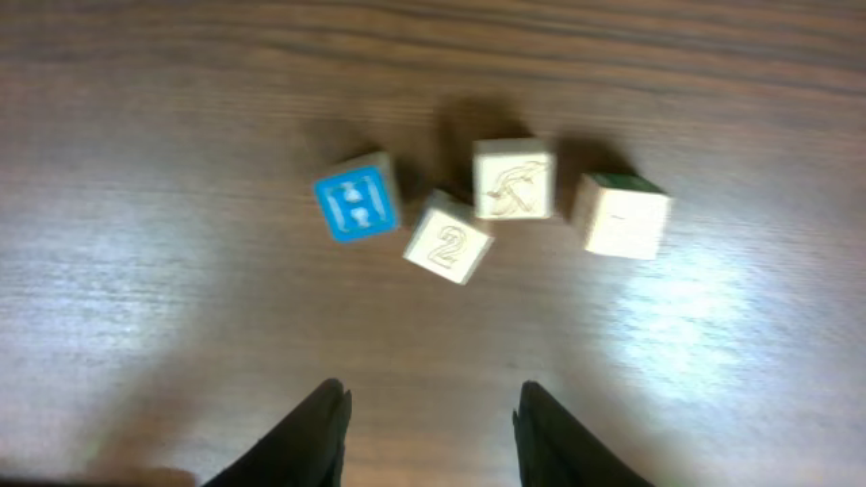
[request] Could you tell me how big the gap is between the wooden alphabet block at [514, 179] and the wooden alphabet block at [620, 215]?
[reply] ~12 mm
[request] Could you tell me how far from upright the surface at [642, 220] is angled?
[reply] ~89 degrees
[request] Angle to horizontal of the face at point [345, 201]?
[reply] ~8 degrees
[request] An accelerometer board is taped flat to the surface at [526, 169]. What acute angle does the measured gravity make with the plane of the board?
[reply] ~89 degrees
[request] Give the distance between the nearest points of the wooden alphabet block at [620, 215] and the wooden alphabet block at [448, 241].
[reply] ~42 mm
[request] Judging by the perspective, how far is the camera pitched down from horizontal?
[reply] ~66 degrees
